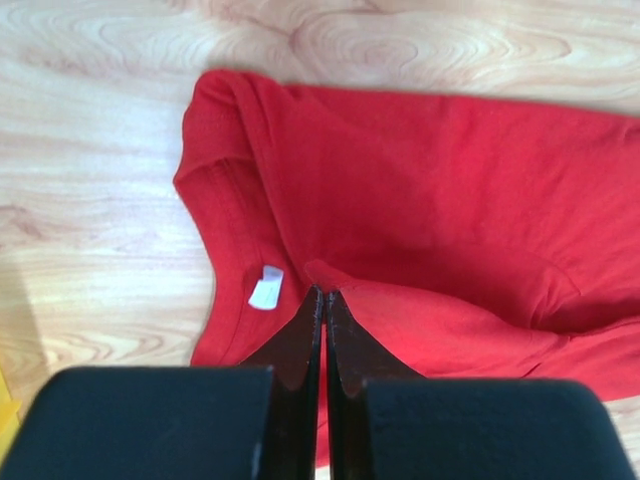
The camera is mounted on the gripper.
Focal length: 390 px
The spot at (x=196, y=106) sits 18 cm from the camera.
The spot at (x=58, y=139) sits 18 cm from the camera.
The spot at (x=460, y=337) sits 25 cm from the camera.
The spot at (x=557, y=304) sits 28 cm from the camera.
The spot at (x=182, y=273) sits 22 cm from the camera.
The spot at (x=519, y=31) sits 20 cm from the camera.
